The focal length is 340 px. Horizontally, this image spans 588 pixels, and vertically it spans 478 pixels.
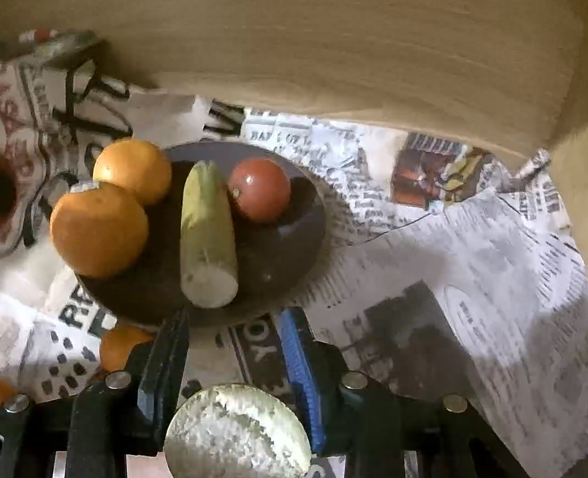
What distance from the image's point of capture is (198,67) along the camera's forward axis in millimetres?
311

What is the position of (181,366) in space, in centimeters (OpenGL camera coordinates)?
(-3.1, -3.7, -8.8)

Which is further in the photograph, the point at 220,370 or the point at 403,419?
the point at 220,370

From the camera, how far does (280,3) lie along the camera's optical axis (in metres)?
0.250

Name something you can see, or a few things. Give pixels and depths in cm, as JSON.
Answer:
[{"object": "newspaper-covered counter", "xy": [489, 255], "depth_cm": 26.2}, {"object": "small tomato", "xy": [261, 190], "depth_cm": 23.3}, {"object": "dark plate", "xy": [292, 255], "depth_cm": 23.4}]

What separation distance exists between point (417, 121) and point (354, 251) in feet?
0.519

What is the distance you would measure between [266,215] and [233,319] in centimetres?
8.3

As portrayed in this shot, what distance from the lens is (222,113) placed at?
32.0 cm

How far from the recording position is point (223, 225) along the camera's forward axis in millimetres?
209

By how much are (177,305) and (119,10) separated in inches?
12.26

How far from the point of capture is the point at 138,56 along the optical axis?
0.308m

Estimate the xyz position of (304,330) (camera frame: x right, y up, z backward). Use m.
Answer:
(0.004, -0.029, -0.104)

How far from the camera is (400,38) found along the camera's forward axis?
0.253 meters

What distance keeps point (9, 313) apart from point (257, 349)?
0.192 meters

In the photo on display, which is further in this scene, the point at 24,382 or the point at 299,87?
the point at 299,87

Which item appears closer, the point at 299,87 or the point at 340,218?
the point at 340,218

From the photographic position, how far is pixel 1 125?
0.810 ft

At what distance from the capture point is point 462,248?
10.49 inches
